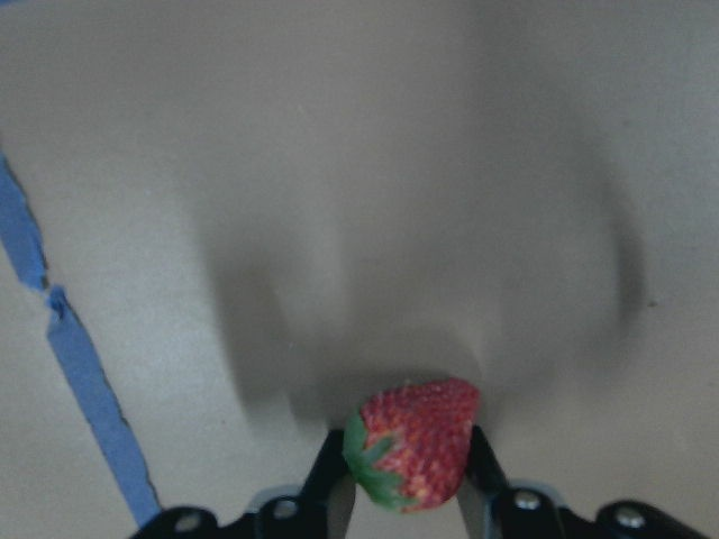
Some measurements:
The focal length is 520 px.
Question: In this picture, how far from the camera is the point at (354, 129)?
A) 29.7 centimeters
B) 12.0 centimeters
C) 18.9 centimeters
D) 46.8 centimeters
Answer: B

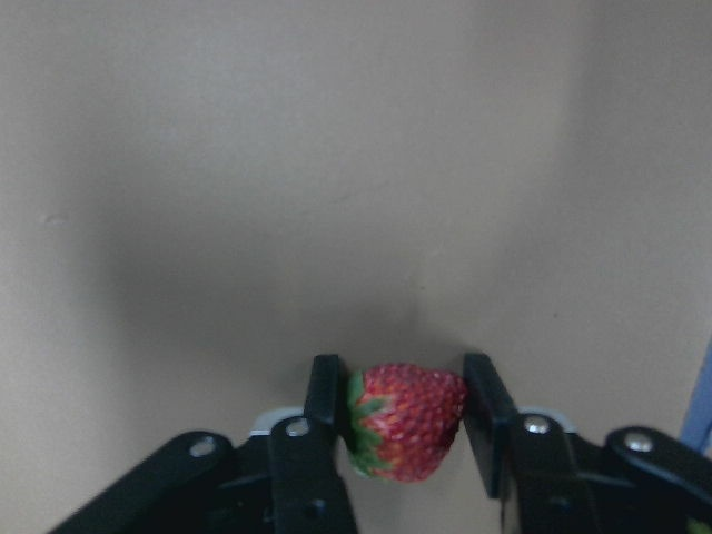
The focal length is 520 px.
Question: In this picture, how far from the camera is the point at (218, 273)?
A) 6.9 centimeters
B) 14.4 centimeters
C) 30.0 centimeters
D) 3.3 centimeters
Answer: B

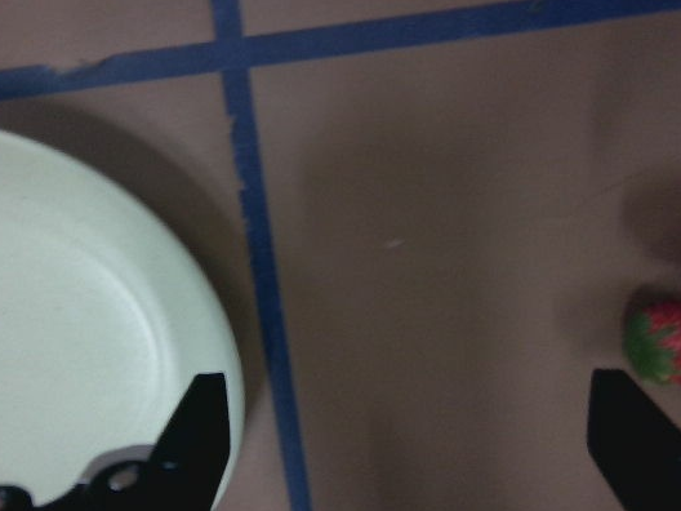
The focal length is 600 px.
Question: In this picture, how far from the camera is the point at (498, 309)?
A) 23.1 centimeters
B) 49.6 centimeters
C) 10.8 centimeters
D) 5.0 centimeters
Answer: A

